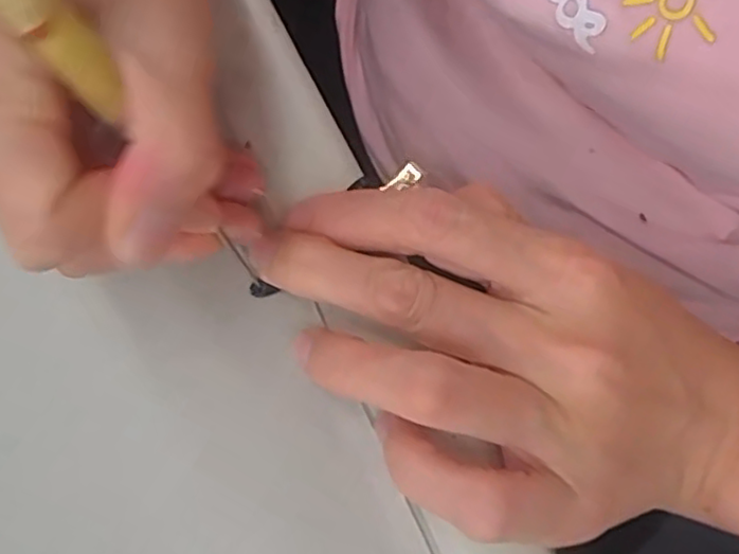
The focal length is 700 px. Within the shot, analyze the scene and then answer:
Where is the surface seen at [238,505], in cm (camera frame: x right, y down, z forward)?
(-3.5, 6.0, 19.0)

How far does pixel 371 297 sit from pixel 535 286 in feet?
0.139

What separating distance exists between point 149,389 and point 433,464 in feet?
0.268

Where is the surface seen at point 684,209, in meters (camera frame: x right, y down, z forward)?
(0.133, -0.030, 0.303)

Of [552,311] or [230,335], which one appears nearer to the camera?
[552,311]

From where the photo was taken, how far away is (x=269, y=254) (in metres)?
0.204

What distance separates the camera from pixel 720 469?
219mm

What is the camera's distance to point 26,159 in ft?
0.481

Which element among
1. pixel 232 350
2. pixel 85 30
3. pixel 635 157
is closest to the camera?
pixel 85 30

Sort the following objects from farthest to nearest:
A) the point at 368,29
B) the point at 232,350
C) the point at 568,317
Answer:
the point at 368,29, the point at 232,350, the point at 568,317

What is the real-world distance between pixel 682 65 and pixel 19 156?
0.554 feet

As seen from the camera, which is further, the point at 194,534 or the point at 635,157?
the point at 635,157

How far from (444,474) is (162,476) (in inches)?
3.00

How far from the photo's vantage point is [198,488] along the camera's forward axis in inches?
7.54

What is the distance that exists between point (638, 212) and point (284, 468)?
0.629ft

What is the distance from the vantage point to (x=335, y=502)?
0.191 metres

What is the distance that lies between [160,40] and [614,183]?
0.208 metres

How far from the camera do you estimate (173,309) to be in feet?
0.670

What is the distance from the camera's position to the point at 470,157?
0.317m

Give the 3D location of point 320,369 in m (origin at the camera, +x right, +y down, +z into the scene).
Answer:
(-0.013, 0.023, 0.185)

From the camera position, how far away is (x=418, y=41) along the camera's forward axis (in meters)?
0.324

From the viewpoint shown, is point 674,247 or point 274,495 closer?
point 274,495

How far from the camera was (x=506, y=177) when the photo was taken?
31.3 centimetres
